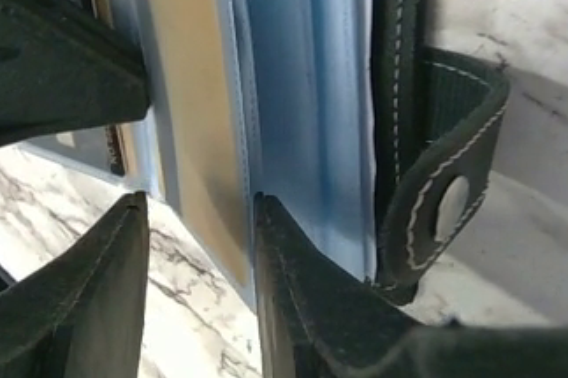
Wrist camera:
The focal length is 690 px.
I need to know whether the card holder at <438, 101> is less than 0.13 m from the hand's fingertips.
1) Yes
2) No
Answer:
1)
